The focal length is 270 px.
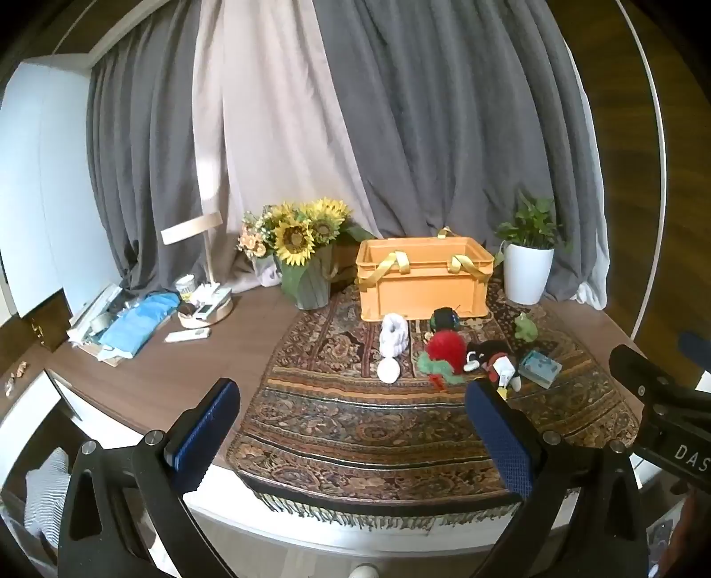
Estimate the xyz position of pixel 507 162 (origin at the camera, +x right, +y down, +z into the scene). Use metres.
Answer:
(0.406, -0.365, 0.564)

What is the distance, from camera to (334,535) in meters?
0.285

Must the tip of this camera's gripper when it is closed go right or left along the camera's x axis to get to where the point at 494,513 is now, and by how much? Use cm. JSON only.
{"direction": "right", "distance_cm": 16.8}

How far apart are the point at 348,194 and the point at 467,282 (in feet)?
1.284

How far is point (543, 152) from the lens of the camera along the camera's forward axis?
1.597 feet

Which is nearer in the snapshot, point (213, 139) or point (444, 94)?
point (444, 94)

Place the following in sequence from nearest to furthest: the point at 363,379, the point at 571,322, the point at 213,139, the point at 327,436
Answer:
the point at 327,436 → the point at 363,379 → the point at 571,322 → the point at 213,139

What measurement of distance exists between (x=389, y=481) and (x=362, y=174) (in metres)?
0.742

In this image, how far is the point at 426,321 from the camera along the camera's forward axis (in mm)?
586

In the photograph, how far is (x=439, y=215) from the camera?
0.706m

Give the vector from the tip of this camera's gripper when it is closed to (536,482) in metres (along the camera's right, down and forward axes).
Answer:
(0.047, 0.011, -0.084)

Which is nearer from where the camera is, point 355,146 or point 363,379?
point 363,379

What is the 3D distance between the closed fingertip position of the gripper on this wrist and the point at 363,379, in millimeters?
336

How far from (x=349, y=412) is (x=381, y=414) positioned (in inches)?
1.91

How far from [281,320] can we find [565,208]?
2.555 feet

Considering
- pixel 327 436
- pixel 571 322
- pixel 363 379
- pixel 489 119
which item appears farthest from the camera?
pixel 489 119

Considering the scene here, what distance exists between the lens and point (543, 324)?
516mm

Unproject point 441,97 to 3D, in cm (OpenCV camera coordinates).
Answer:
(23.2, -53.6, 54.1)

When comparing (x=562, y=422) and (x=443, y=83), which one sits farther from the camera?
(x=443, y=83)

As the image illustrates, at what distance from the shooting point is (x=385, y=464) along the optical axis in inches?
11.89

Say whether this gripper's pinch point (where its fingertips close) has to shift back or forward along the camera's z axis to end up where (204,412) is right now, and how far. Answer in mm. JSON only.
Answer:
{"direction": "back", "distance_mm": 52}

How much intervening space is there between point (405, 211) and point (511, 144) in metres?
0.353

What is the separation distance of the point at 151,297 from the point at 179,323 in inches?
9.62

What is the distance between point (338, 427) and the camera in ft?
1.199

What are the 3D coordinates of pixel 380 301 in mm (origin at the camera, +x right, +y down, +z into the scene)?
(60, -1, 588)

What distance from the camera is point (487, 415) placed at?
83mm

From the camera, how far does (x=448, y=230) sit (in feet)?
2.168
